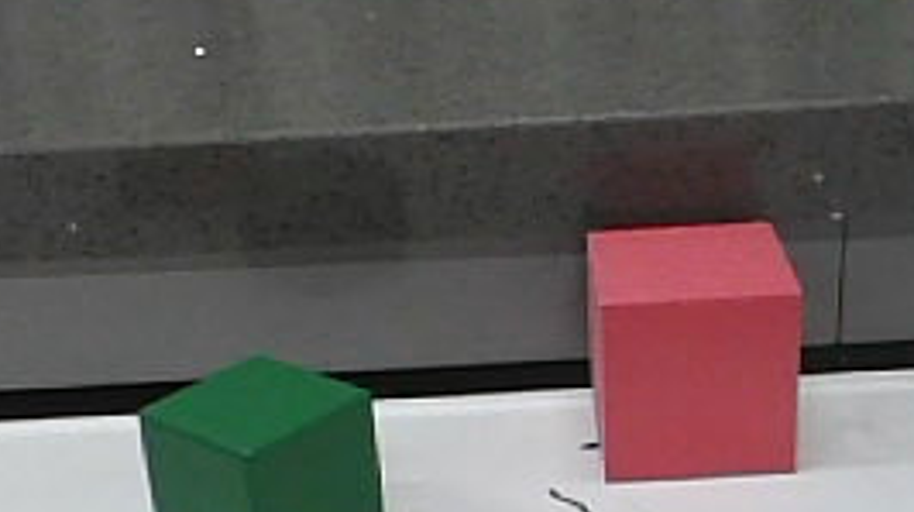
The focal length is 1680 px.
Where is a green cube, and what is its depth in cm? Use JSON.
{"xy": [266, 475], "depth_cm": 45.0}
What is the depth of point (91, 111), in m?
0.57
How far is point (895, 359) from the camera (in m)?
0.58
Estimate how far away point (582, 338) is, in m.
0.57
